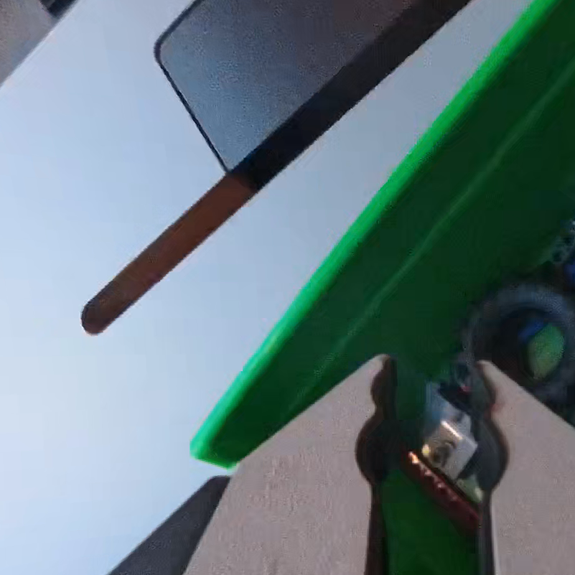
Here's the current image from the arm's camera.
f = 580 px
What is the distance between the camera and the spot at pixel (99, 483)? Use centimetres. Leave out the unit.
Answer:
33.1
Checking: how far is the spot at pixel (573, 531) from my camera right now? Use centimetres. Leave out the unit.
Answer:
7.1
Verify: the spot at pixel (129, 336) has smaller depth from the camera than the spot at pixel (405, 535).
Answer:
No
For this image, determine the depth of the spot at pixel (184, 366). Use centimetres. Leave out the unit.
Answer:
32.1
